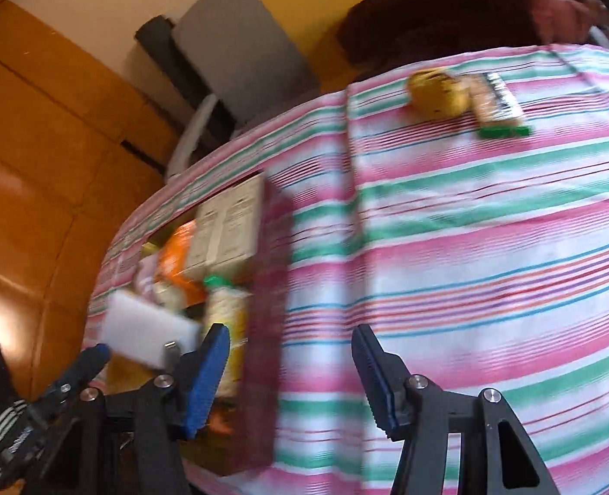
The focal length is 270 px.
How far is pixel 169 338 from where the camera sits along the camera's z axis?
22.2cm

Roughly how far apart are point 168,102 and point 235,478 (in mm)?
1569

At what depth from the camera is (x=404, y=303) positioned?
180mm

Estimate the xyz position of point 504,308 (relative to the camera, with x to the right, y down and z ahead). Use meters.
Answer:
(0.136, 0.039, 0.140)

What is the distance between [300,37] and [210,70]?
36.3 cm

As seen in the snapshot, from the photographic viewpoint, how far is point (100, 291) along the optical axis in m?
0.626

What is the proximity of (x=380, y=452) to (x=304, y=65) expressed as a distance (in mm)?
964

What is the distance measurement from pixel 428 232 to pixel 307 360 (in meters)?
0.140

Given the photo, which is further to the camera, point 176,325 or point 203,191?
point 203,191

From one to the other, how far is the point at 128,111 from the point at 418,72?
1361 mm

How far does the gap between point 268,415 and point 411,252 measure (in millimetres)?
168

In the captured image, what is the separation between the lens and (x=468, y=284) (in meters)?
0.161

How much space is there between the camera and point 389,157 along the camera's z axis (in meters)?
0.248

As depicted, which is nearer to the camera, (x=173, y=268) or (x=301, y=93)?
(x=173, y=268)

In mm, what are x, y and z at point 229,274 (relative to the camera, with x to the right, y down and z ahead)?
(-67, 24, 231)

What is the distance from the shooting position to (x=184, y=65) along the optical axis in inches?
32.44

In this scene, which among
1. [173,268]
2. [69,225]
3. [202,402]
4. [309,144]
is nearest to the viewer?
[202,402]

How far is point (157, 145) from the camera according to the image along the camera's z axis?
45.03 inches

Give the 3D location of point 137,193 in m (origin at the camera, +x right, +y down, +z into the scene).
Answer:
(-0.749, -0.254, 1.014)

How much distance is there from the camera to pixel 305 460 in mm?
159

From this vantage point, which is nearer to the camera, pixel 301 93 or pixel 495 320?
pixel 495 320

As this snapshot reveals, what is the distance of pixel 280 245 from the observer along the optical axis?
0.796 feet

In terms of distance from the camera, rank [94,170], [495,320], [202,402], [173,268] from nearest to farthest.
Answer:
[202,402] → [495,320] → [173,268] → [94,170]
